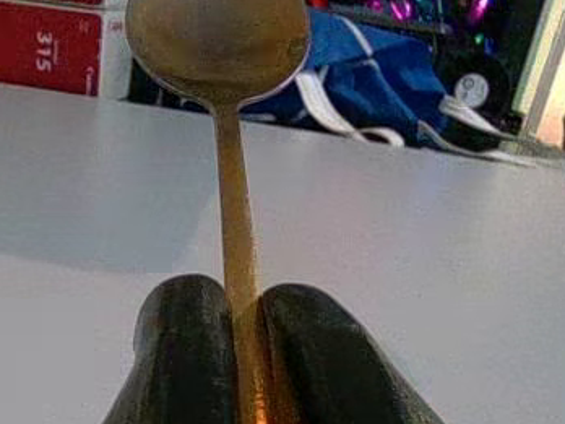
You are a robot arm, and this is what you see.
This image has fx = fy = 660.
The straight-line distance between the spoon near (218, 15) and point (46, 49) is 25.9 inches.
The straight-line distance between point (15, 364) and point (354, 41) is 28.3 inches.
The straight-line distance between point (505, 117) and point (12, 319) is 38.1 inches.
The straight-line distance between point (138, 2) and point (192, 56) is 0.7 inches.
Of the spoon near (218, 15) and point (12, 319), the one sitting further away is point (12, 319).
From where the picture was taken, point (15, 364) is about 8.3 inches away.
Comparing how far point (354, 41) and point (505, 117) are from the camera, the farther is point (505, 117).
